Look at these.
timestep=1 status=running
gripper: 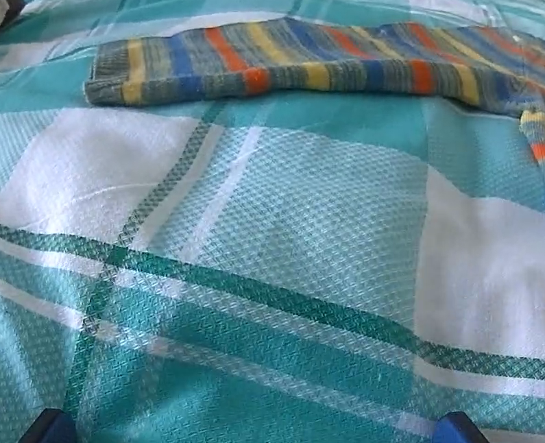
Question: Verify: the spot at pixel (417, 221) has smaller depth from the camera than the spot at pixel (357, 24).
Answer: Yes.

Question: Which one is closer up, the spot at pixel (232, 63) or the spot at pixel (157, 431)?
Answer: The spot at pixel (157, 431).

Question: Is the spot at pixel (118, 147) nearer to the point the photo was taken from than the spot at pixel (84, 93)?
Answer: Yes.

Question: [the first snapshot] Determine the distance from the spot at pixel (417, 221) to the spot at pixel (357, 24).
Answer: 212 mm.

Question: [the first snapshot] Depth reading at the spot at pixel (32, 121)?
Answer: 189 mm.

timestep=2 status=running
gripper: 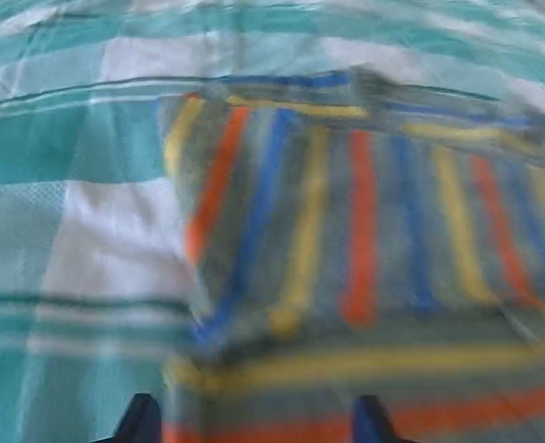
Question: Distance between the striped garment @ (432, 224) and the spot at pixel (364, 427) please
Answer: 134 mm.

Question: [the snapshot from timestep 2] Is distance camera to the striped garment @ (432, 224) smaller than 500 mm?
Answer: Yes.

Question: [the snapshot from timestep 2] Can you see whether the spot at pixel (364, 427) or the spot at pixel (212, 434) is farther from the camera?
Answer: The spot at pixel (212, 434).

